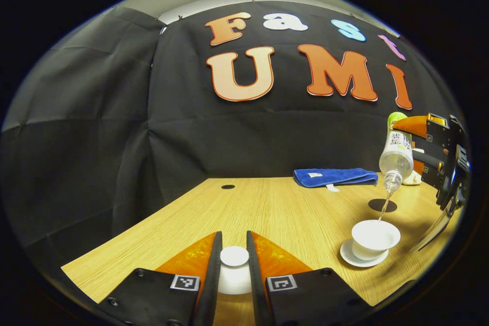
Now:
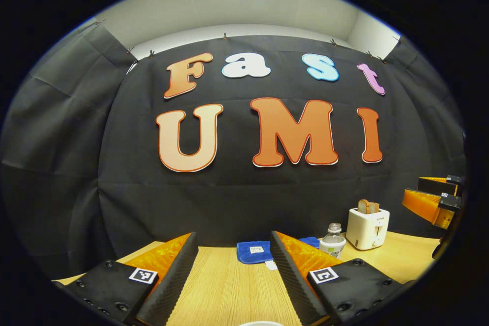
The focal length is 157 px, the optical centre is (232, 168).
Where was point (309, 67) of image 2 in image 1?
[339, 29]
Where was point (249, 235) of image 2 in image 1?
[305, 162]
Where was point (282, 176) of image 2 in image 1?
[333, 105]
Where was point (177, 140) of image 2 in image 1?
[232, 75]
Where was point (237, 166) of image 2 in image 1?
[292, 95]
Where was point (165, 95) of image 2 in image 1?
[211, 43]
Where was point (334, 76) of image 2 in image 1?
[362, 38]
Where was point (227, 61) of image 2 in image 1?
[265, 18]
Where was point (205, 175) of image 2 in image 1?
[263, 102]
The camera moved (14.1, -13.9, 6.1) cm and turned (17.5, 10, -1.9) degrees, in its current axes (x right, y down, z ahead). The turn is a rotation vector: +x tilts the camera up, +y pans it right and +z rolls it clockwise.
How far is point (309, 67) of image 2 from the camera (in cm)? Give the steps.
Same point in image 1: (339, 29)
Lens distortion: too large to triangulate
Estimated depth ≈ 59.3 cm
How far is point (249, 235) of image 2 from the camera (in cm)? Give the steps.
Same point in image 1: (305, 162)
Lens distortion: too large to triangulate
Estimated depth ≈ 61.9 cm
